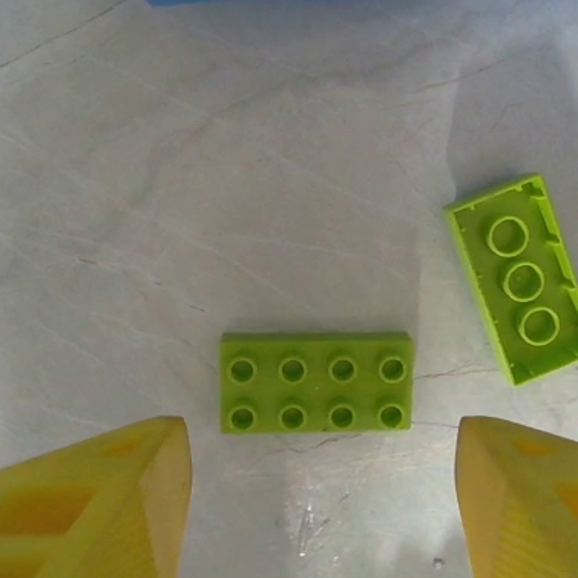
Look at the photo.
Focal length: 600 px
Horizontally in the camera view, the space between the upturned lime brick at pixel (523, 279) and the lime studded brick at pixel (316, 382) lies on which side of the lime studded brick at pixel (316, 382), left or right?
Right.
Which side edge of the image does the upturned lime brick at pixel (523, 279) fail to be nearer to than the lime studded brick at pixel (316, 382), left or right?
Left.
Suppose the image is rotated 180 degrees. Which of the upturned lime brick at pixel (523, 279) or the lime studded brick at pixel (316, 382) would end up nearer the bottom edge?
The upturned lime brick.
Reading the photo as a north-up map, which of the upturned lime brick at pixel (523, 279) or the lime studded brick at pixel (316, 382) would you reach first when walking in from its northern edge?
The upturned lime brick.
